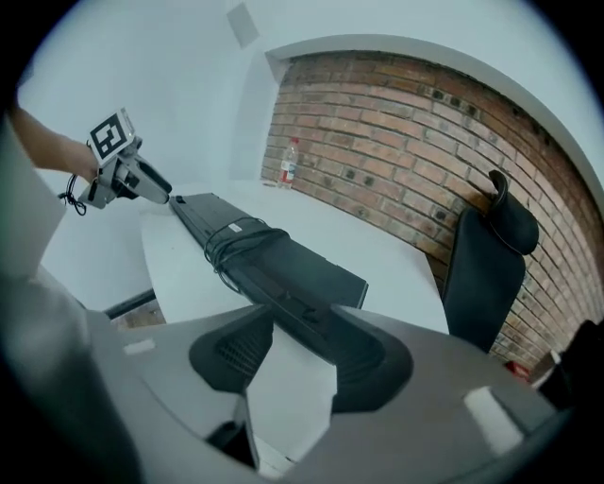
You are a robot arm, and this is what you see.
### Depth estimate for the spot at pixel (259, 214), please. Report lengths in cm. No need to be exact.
35 cm

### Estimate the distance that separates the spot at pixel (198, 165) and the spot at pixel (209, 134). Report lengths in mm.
164 mm

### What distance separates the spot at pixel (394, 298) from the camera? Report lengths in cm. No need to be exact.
21 cm

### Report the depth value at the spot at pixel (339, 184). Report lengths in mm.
556 mm

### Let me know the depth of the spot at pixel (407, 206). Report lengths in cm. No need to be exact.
43 cm

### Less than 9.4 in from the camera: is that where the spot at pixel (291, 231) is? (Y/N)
N

